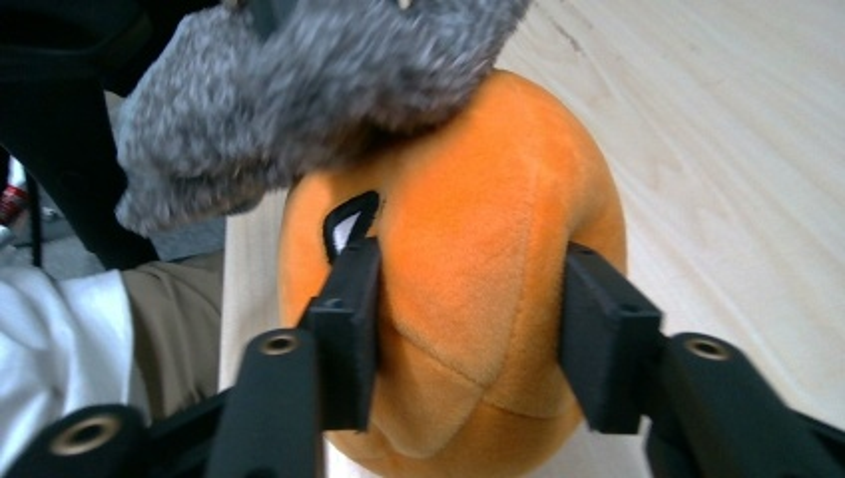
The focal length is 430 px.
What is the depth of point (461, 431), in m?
0.09
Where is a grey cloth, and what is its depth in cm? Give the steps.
Pixel: (250, 112)
Edge pixels: (118, 137), (509, 35)
Size in the image = sqrt((509 - 118)^2 + (137 - 35)^2) = 404 px
Real size ≈ 11.4 cm
Distance = focal length * real size / size in the image = 430 * 11.4 / 404 = 12.1 cm
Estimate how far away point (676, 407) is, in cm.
6.1
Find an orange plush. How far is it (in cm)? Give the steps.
Pixel: (495, 188)
Edge pixels: (383, 145), (550, 453)
Size in the image = sqrt((550 - 383)^2 + (453 - 145)^2) = 350 px
Real size ≈ 8.5 cm
Distance = focal length * real size / size in the image = 430 * 8.5 / 350 = 10.4 cm
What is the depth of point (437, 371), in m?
0.08
